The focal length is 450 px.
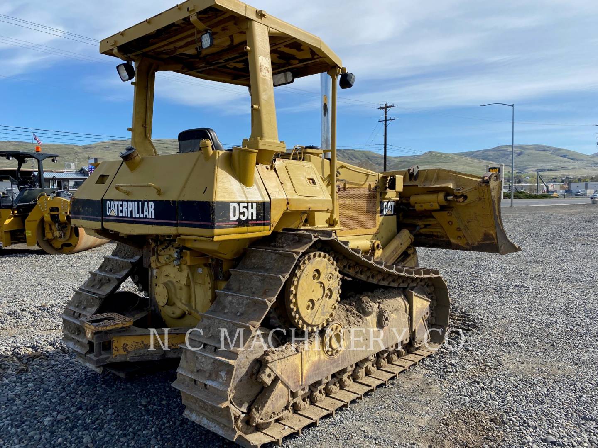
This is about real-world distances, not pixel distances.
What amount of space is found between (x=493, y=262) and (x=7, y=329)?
11.0 metres

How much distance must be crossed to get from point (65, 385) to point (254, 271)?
2713 millimetres

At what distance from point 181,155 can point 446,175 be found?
14.3 ft

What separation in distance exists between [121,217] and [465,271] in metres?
9.15

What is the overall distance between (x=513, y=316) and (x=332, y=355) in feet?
14.4

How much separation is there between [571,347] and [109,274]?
19.5 ft

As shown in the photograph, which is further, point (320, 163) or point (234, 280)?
point (320, 163)

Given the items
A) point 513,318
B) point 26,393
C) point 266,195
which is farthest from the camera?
point 513,318

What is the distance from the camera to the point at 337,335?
443 cm

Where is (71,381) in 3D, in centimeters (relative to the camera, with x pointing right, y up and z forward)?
(-247, -172, 490)

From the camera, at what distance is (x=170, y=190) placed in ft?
12.0

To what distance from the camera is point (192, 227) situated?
342cm

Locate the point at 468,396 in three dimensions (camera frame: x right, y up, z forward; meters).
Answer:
(1.75, -1.79, 4.66)

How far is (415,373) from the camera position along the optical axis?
5285mm

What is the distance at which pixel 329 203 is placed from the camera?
14.5 feet

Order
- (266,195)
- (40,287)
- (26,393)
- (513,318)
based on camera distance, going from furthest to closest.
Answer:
(40,287) > (513,318) > (26,393) > (266,195)

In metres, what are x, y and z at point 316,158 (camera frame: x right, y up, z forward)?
(0.19, 0.72, 4.95)

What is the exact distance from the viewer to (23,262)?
12.1m

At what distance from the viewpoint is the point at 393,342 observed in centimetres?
530

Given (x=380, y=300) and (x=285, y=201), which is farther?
(x=380, y=300)

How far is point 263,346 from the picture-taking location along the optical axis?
375 cm

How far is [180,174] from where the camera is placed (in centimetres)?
369

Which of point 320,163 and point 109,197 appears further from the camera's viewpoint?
point 320,163
